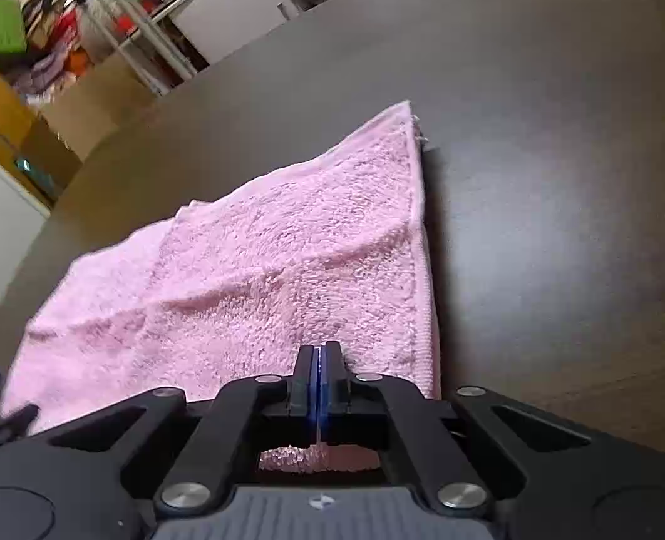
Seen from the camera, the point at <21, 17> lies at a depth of 1570 mm.
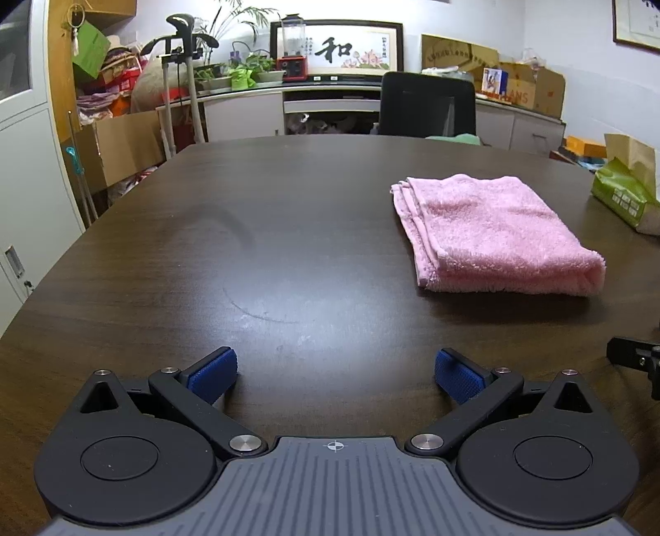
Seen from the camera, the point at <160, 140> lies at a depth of 1372 mm.
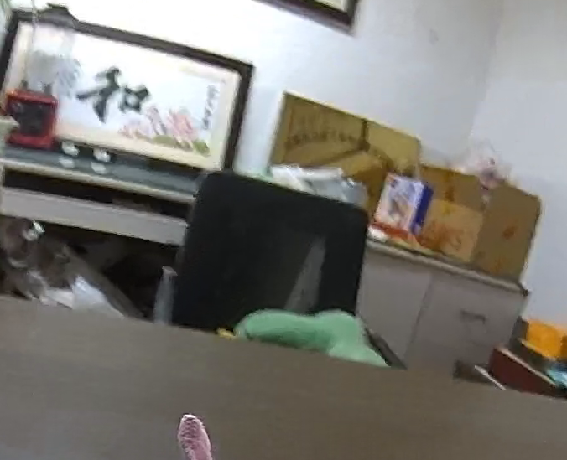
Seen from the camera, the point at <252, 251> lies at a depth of 1445 mm.
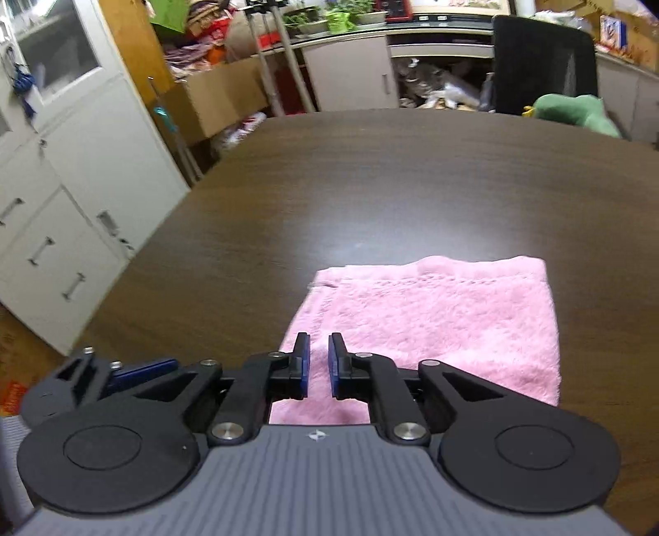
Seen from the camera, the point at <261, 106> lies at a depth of 1488 mm.
